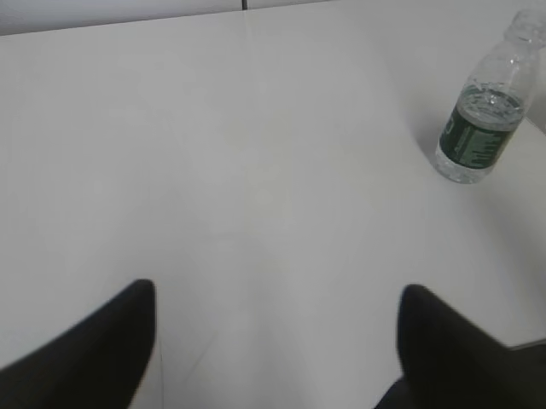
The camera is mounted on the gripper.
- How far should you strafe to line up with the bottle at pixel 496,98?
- right 191 mm
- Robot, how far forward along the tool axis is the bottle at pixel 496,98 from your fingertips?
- 275 mm
